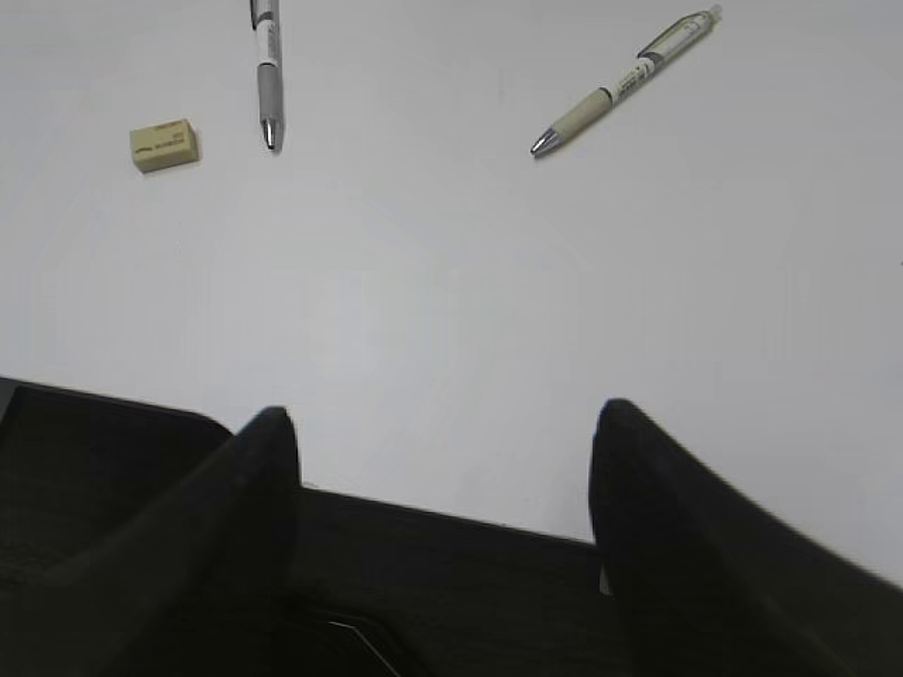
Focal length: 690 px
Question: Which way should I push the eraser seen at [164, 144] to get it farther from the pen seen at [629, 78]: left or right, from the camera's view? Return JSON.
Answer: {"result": "left"}

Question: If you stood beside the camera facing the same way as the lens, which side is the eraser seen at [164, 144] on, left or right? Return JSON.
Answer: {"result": "left"}

